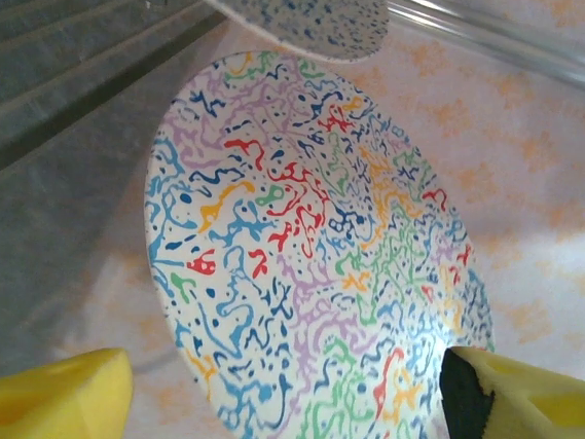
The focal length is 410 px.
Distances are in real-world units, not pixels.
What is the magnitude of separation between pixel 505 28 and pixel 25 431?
64.9 cm

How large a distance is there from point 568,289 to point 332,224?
45.3 cm

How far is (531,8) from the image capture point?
1.669ft

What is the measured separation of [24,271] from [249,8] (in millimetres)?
345

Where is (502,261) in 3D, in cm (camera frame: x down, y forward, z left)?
(5.4, 52.4, -27.0)

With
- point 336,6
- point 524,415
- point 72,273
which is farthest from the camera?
point 72,273

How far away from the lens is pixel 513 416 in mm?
64

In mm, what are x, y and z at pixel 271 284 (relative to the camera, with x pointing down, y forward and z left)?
(28, 175, 9)

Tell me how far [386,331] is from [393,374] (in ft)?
0.071

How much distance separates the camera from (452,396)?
87mm

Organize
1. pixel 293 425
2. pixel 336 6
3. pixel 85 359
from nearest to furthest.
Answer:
pixel 85 359
pixel 293 425
pixel 336 6

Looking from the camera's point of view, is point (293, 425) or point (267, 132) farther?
point (267, 132)

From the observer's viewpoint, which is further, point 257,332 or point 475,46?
point 475,46

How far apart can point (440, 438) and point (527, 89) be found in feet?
1.688

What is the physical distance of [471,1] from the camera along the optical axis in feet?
1.756

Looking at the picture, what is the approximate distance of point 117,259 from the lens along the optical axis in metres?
0.547

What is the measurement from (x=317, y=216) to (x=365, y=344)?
0.068 meters

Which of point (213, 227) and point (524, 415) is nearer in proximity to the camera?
point (524, 415)

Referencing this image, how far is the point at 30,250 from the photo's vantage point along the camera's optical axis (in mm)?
378

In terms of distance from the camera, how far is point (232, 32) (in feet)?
1.949

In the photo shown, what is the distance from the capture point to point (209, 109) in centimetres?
18.0

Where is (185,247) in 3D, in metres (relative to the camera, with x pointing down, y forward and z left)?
(0.010, 0.152, 0.040)

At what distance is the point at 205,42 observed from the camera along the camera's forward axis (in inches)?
20.82
